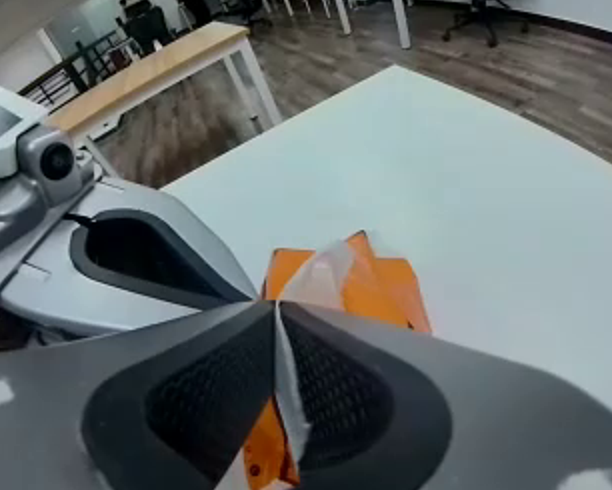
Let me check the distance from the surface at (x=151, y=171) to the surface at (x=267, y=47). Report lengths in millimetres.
The Euclidean distance from the surface at (x=151, y=171) to the surface at (x=267, y=47) measures 2024 mm.
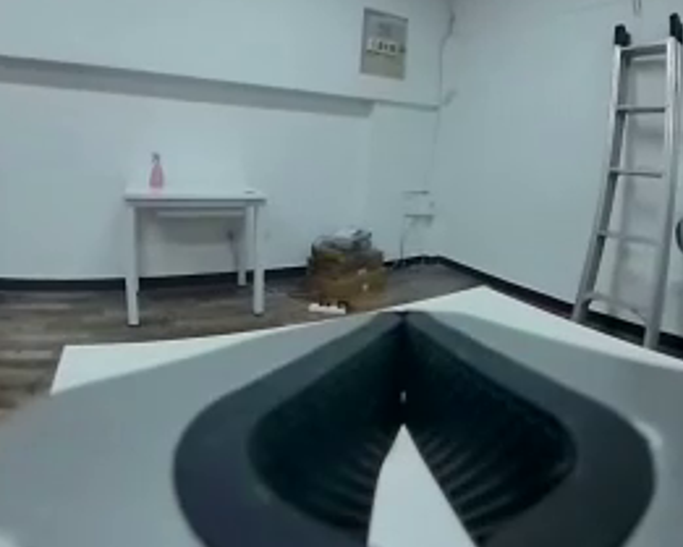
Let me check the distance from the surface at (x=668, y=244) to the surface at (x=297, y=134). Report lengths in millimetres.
The Euclidean distance from the surface at (x=668, y=244) to the surface at (x=297, y=134) measures 2224 mm.
